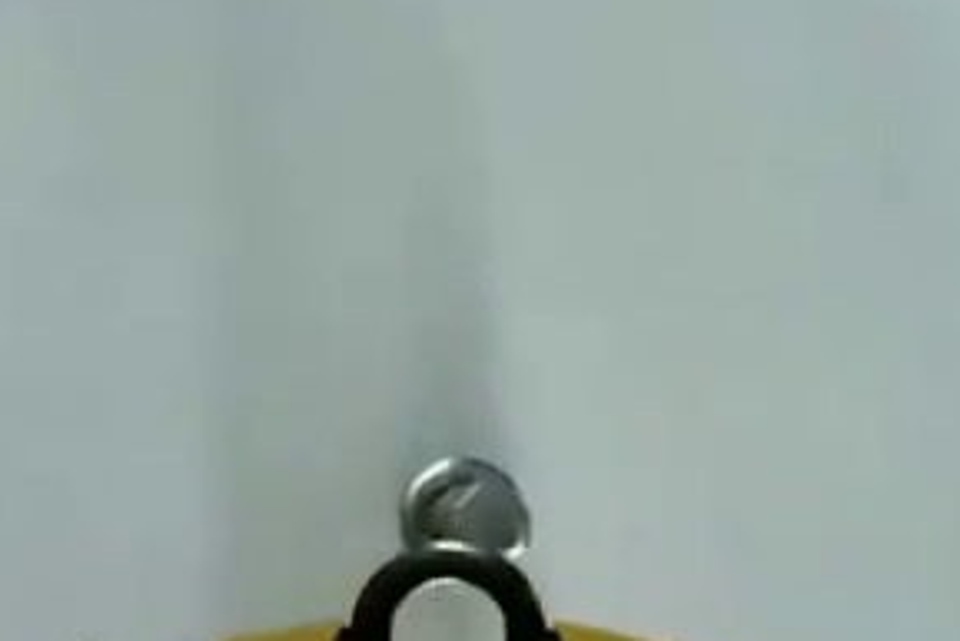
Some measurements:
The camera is 21.3cm above the table.
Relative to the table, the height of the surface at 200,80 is 0.0cm.
